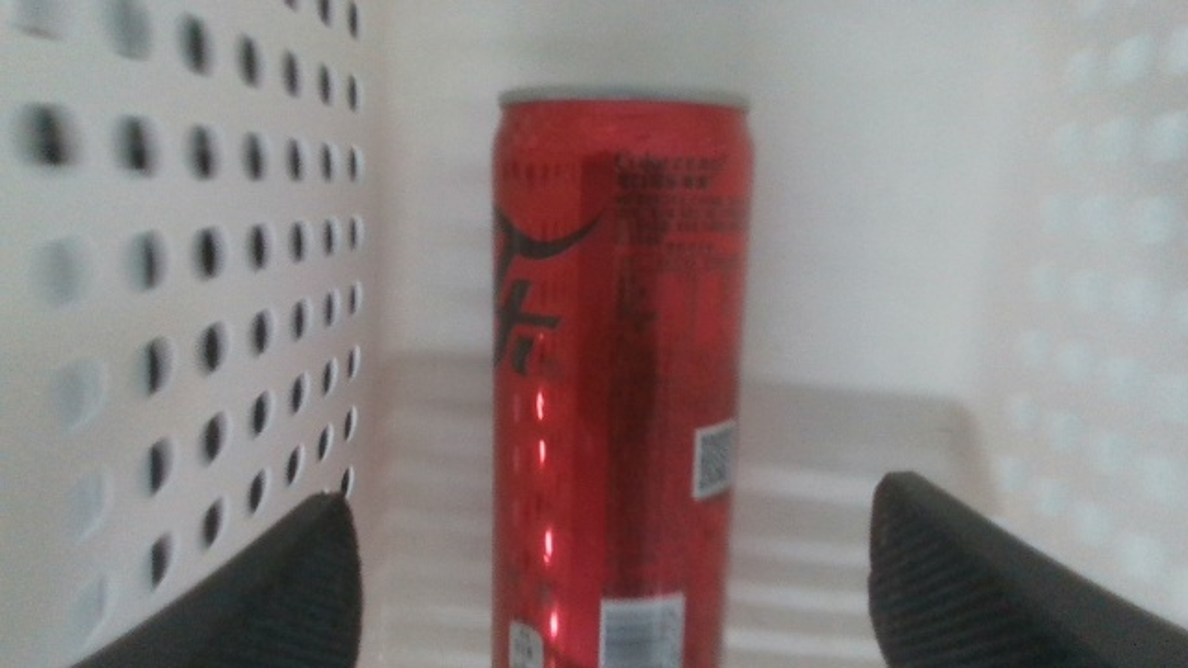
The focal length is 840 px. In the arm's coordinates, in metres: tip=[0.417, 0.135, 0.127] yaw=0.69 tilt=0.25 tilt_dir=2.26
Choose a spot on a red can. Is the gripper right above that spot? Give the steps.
Red can: pixel (622, 372)
Where the gripper would land: (615, 456)
Gap right in the image ≈ 0.002 m
Gap up in the image ≈ 0.018 m
Image right, in the arm's axes = (cos(yaw), sin(yaw)) = (cos(0.69), sin(0.69)) = (0.771, 0.637)
Image up, in the arm's axes = (-sin(yaw), cos(yaw)) = (-0.637, 0.771)
Move = gap right × image right + gap up × image up = 0.002 × (0.771, 0.637) + 0.018 × (-0.637, 0.771) = (-0.010, 0.015) m
Target = tip + move = (0.417, 0.135) + (-0.010, 0.015) = (0.407, 0.150) m
Distance to move = √((-0.010)² + 0.015²) = 0.018 m
Lined up (within 0.02 m)? 0.018 < 0.02, so yes
